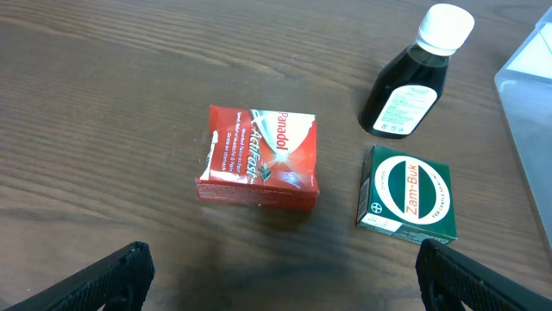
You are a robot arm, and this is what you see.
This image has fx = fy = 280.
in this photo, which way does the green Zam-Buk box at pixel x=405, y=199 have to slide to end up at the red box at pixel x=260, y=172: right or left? Left
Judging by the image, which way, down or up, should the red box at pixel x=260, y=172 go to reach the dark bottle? Up
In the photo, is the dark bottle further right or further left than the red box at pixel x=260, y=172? Right
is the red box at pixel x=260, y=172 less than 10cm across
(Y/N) Y
